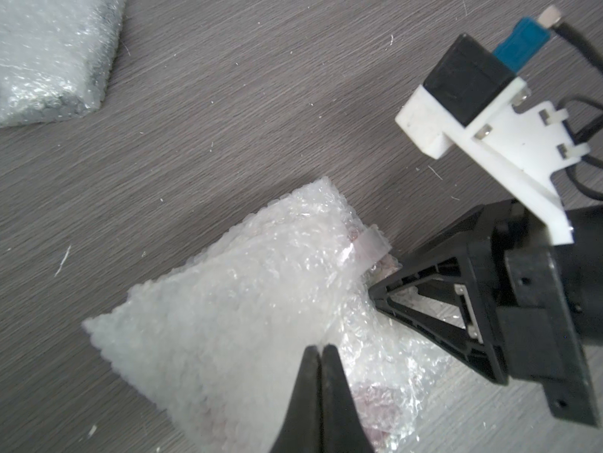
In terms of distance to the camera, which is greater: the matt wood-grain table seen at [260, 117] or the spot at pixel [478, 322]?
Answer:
That's the matt wood-grain table seen at [260, 117].
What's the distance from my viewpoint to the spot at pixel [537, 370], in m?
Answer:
Approximately 0.090 metres.
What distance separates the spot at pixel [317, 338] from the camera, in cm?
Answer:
Depth: 15.4 centimetres.
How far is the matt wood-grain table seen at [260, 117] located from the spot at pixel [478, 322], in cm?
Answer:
About 21.1 centimetres.
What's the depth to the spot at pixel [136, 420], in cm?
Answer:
The camera is 18.0 centimetres from the spot at pixel [136, 420].
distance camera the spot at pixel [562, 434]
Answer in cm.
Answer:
Around 17.4 centimetres.
